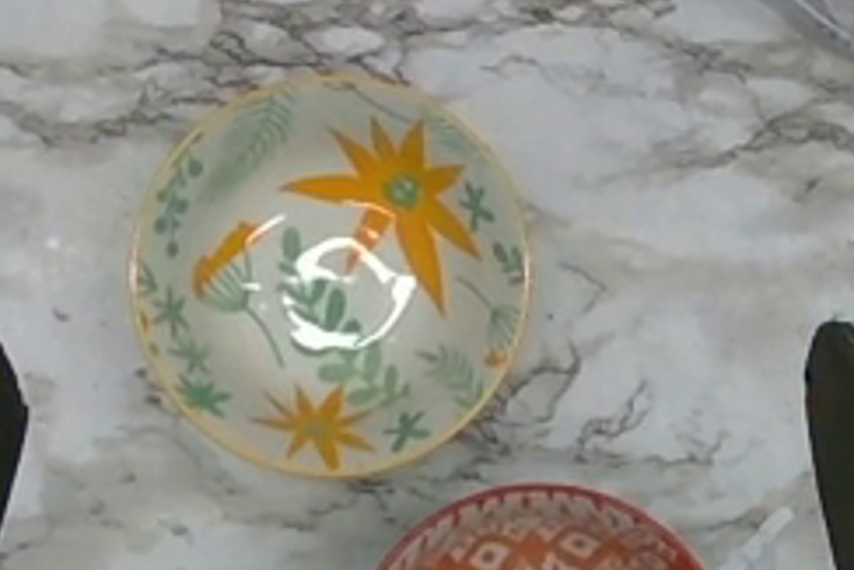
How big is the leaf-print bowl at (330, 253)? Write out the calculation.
Physical size ≈ 12.1 cm
Edge pixels: (329, 78), (329, 477)
Apparent size = 477 - 78 = 399 px
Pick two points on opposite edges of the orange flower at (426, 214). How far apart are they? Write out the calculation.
Physical size ≈ 5.8 cm
Edge pixels: (340, 145), (477, 254)
Apparent size = √((477 - 340)² + (254 - 145)²) = 175 px
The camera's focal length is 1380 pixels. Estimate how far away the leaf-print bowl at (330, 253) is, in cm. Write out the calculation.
Depth = focal length · physical size / apparent size = 1380 · 12.1 / 399 = 41.8 cm
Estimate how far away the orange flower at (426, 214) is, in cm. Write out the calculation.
Depth = focal length · physical size / apparent size = 1380 · 5.8 / 175 = 45.7 cm
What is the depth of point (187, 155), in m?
0.42
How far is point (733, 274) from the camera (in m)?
0.48
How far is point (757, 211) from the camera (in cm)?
48.4
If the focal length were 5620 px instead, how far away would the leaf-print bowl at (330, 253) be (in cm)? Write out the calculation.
Depth = focal length · physical size / apparent size = 5620 · 12.1 / 399 = 170.4 cm
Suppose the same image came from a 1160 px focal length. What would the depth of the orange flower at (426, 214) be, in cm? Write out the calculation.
Depth = focal length · physical size / apparent size = 1160 · 5.8 / 175 = 38.4 cm
